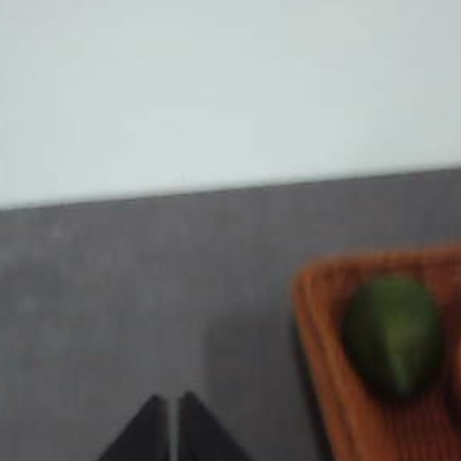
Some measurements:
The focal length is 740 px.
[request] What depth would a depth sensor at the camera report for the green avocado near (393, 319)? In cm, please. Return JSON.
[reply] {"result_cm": 41.2}
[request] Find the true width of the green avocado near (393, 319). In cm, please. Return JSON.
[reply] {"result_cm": 5.4}
